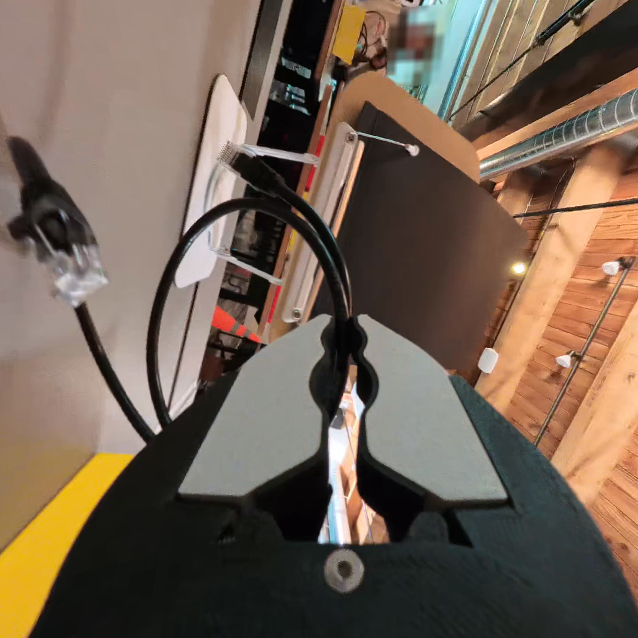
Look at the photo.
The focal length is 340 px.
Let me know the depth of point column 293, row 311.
38.3 centimetres

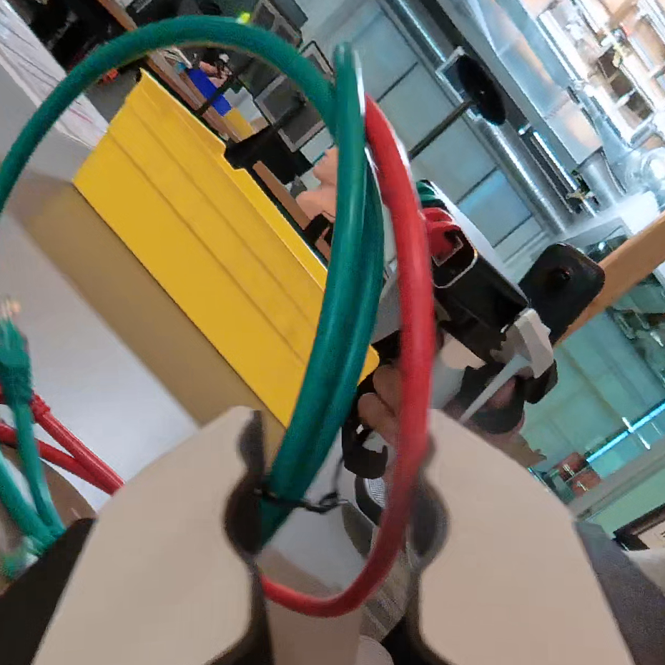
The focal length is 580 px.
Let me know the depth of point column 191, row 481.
9.8 centimetres

